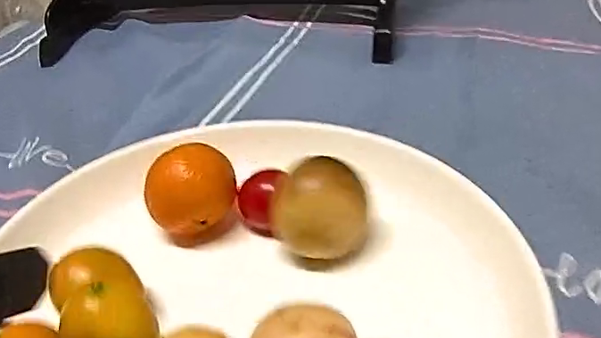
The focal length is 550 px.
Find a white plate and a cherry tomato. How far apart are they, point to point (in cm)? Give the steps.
White plate: pixel (445, 280), depth ≈ 23.7 cm
Cherry tomato: pixel (257, 192), depth ≈ 25.9 cm
Difference in the image plane ≈ 9.4 cm
Depth difference = 25.9 - 23.7 = 2.2 cm
Straight-line distance = √(difference in the image plane² + depth difference²) = √(9.4² + 2.2²) = 9.7 cm
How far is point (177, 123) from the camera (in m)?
0.371
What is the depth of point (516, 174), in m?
0.304
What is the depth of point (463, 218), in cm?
24.5
